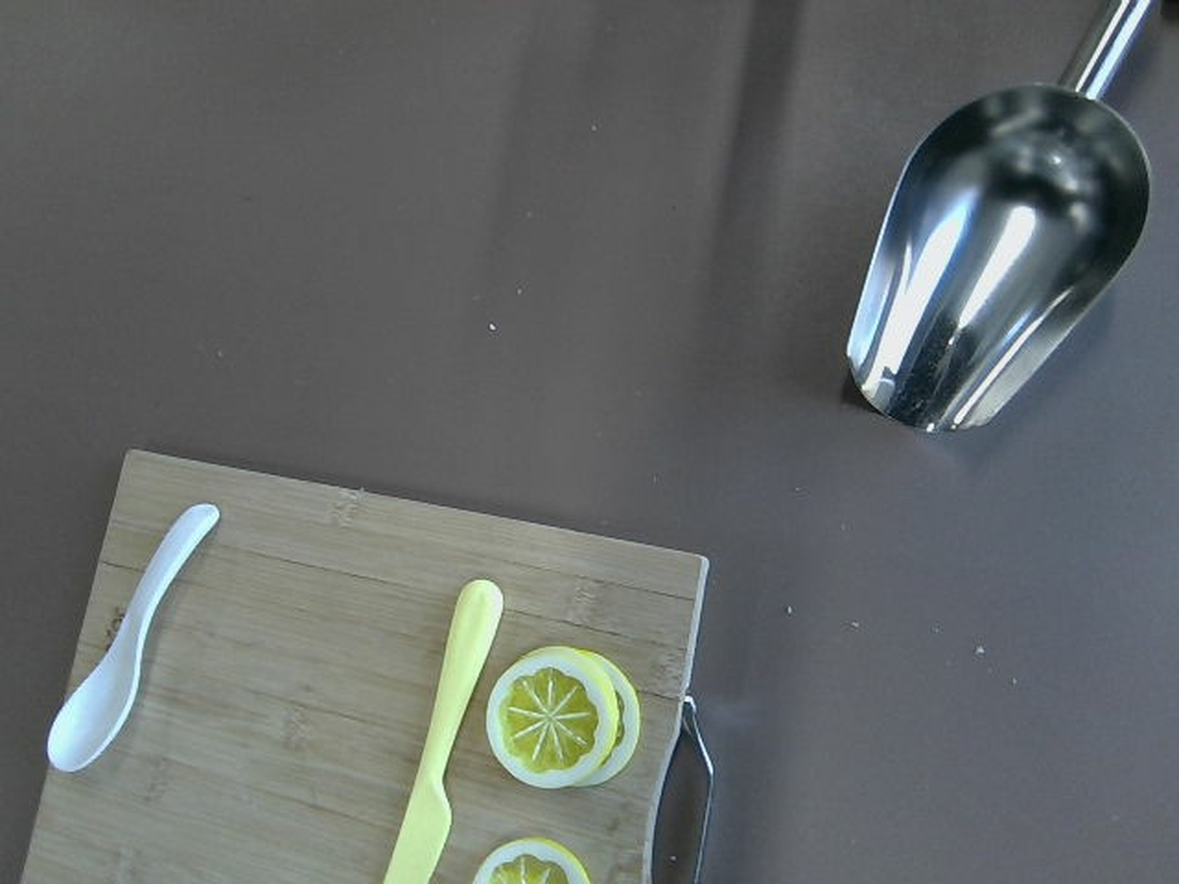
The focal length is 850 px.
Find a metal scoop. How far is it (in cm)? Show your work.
Pixel: (988, 260)
Edge pixels: (927, 136), (1107, 286)
Span in the image = √((1107 − 927)² + (286 − 136)²) = 234 px
Physical span ≈ 9.7 cm
Depth = focal length × physical span / span in the image = 850 × 9.7 / 234 = 35.2 cm
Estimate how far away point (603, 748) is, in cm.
37.1
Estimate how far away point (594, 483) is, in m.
0.422
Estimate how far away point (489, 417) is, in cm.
44.2
